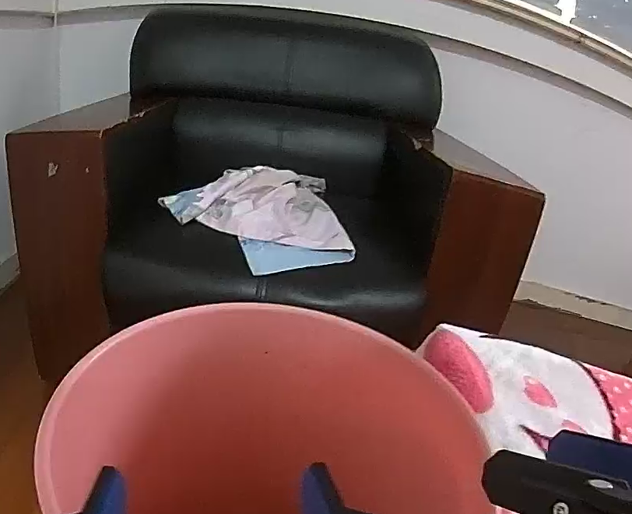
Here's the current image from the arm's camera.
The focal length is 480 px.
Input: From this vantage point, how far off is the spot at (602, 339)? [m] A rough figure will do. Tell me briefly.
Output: The camera is separated from the spot at (602, 339) by 1.61 metres.
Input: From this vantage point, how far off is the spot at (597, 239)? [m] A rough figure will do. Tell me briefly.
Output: The camera is separated from the spot at (597, 239) by 1.59 metres.
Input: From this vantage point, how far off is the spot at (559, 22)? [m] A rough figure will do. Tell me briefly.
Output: The camera is separated from the spot at (559, 22) by 1.23 metres.
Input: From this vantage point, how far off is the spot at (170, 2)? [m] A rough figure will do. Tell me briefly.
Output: The camera is separated from the spot at (170, 2) by 1.24 metres.
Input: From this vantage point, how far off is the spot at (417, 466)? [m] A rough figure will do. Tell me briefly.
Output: The camera is separated from the spot at (417, 466) by 0.26 metres.
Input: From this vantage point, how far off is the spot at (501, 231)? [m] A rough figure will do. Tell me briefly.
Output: The camera is separated from the spot at (501, 231) by 0.77 metres.
